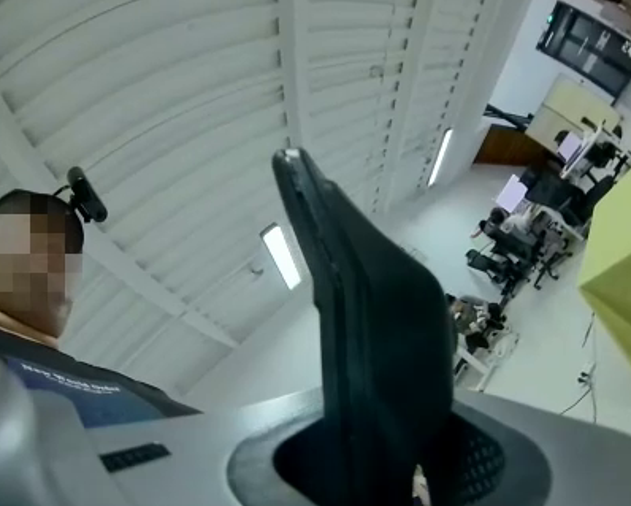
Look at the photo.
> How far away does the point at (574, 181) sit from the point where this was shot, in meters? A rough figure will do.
I'd estimate 1.58m.
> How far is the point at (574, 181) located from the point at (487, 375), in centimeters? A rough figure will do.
I get 241cm.
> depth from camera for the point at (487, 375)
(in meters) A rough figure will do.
Its depth is about 1.92m.
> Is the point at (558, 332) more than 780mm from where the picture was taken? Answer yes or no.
Yes
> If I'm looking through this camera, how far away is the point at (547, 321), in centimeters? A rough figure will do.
Close to 156cm.
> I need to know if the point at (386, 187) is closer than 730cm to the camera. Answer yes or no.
Yes
